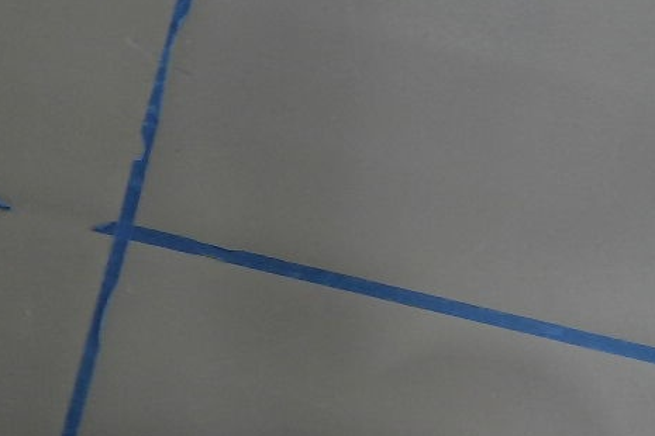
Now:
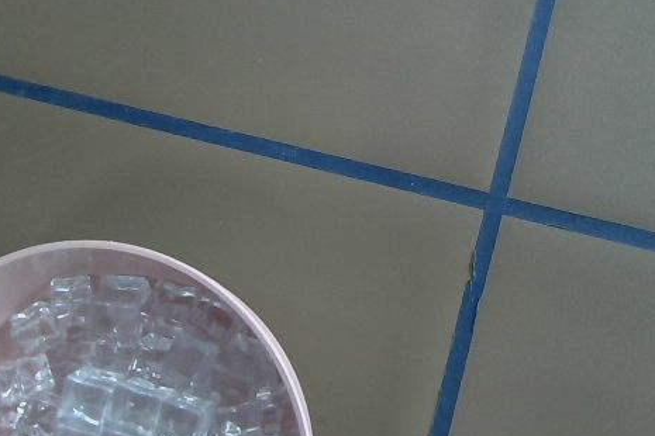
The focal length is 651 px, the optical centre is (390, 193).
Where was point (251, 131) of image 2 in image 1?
[518, 311]
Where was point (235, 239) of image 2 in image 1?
[509, 411]
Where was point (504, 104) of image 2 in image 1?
out of view
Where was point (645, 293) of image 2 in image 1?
out of view
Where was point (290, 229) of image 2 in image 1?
[559, 401]
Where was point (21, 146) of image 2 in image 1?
[299, 326]
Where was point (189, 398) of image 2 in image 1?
out of view
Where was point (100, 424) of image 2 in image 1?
out of view
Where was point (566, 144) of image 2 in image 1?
out of view
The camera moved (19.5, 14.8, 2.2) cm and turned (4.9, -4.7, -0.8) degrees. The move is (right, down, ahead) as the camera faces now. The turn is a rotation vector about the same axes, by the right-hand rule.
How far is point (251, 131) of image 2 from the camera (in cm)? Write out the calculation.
Match in image 1: (518, 311)
Lens distortion: small
With the camera's turn undone = (518, 311) rotated by (-4.9, 4.7, 0.8) degrees = (576, 375)
Parallax in x = 576 − 251 = 325 px
Pixels from centre = 576 − 390 = 186 px
Depth = (focal length × move right − pixels from centre × move ahead) ÷ parallax = (651 × 19.5 − 186 × 2.2) ÷ 325 = (12694.5 − 409.2) ÷ 325 = 12285.3 ÷ 325 = 37.8 cm
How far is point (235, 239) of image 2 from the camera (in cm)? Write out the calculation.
Match in image 1: (509, 411)
Lens distortion: small
With the camera's turn undone = (509, 411) rotated by (-4.9, 4.7, 0.8) degrees = (567, 482)
Parallax in x = 567 − 235 = 332 px
Pixels from centre = 567 − 390 = 177 px
Depth = (focal length × move right − pixels from centre × move ahead) ÷ parallax = (651 × 19.5 − 177 × 2.2) ÷ 332 = (12694.5 − 389.4) ÷ 332 = 12305.1 ÷ 332 = 37.1 cm
